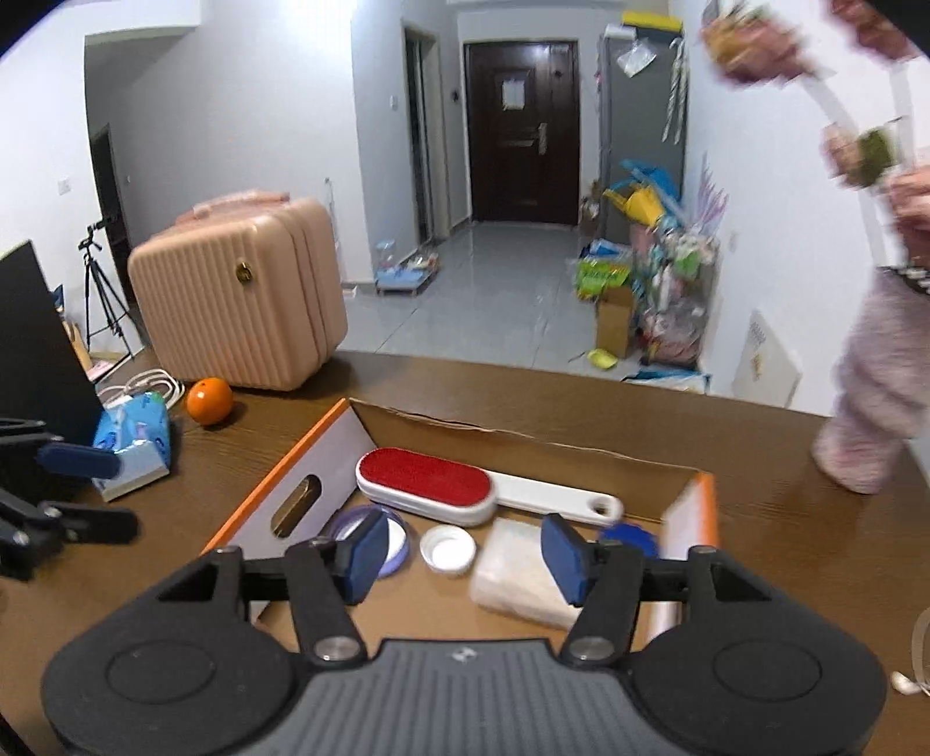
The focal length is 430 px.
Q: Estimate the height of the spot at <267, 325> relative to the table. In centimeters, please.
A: Approx. 10.9 cm.
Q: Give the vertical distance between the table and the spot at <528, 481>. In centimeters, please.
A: Approx. 2.5 cm.
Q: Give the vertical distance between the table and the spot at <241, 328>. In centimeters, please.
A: Approx. 10.4 cm.
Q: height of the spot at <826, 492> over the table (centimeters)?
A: Approx. 0.0 cm.
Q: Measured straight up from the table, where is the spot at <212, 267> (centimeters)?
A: Approx. 18.7 cm.
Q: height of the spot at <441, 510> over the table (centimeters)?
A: Approx. 2.2 cm.
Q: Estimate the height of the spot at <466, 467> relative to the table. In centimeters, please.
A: Approx. 3.1 cm.
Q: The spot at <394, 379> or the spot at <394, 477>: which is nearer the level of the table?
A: The spot at <394, 379>.
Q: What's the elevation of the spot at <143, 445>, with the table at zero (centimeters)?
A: Approx. 4.8 cm.
